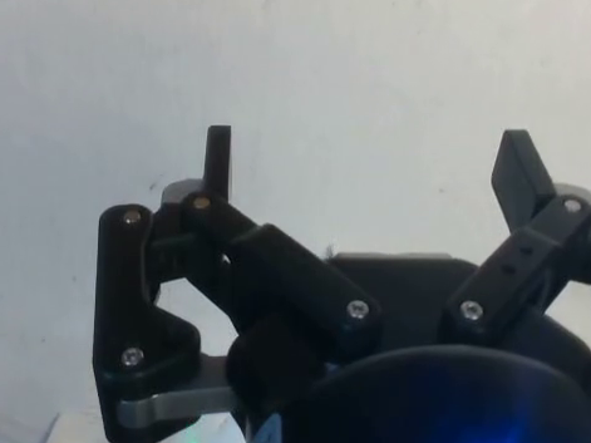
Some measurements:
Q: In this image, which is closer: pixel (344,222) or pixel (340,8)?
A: I'd say pixel (340,8).
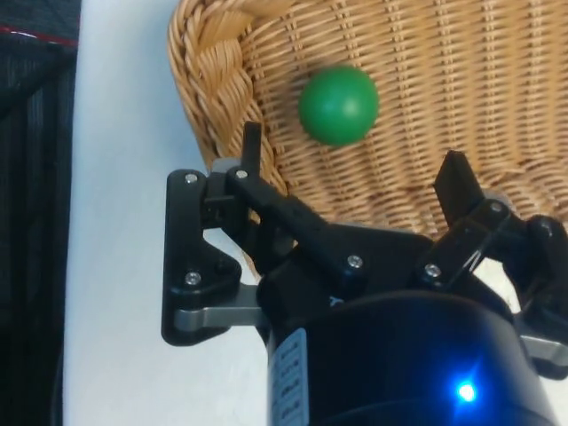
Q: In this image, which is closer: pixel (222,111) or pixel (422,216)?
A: I'd say pixel (222,111).
